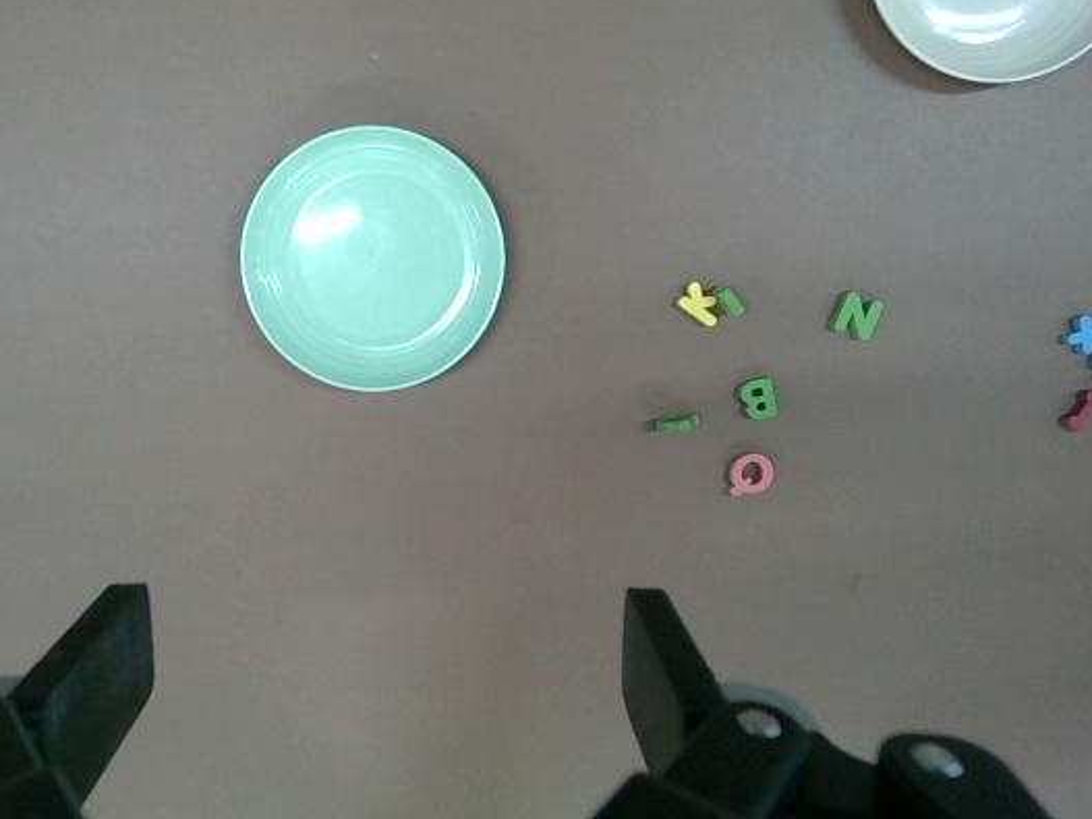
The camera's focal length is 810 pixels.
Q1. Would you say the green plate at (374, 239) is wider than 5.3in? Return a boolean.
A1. true

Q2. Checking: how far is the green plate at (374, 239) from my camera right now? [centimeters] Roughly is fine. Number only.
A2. 62

